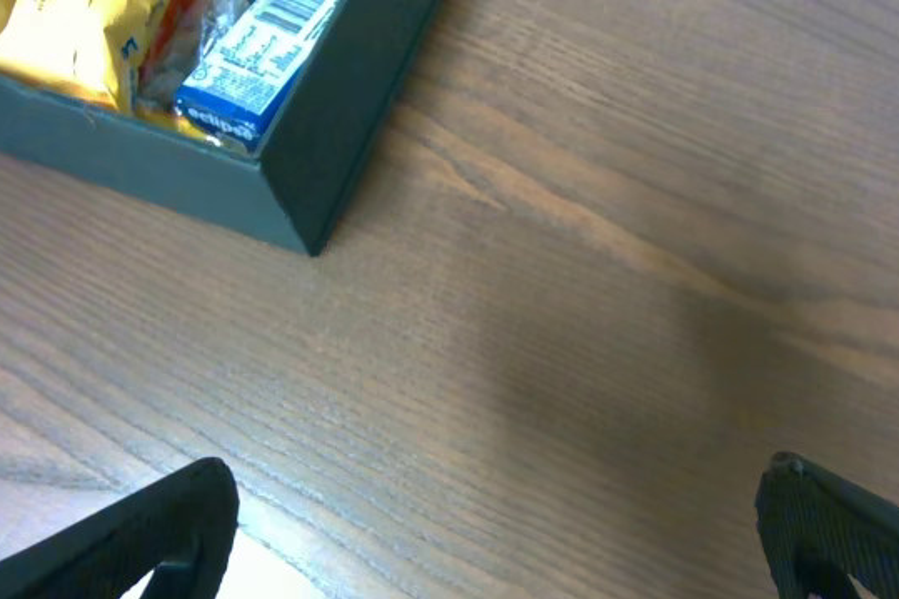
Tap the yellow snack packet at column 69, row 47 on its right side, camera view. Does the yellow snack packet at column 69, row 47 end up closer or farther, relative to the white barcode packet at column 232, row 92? farther
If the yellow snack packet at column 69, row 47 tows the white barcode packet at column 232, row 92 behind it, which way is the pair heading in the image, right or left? left
